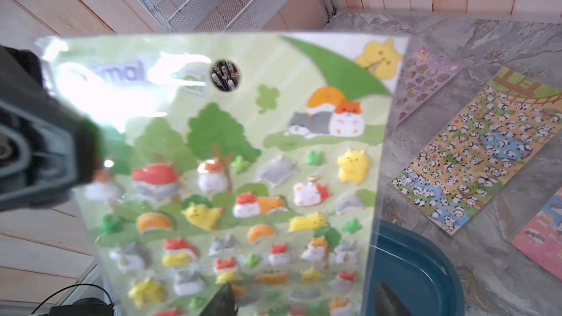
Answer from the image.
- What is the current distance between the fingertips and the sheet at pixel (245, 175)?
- 0.056 m
